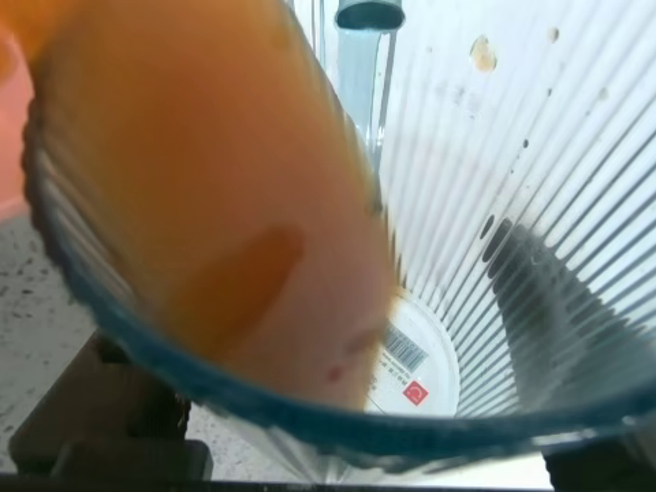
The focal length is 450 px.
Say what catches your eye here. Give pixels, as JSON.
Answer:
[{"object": "tilted cup", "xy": [539, 205]}]

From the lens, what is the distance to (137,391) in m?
0.073

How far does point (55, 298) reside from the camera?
0.158 meters

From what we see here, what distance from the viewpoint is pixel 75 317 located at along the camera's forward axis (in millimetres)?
166

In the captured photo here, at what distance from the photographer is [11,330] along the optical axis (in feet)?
0.473

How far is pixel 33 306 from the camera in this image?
0.151m

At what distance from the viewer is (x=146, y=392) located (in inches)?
2.88

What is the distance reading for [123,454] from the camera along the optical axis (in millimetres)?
63

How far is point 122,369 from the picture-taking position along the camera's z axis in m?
0.075

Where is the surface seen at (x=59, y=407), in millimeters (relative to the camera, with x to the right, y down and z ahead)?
(-43, 26, 69)
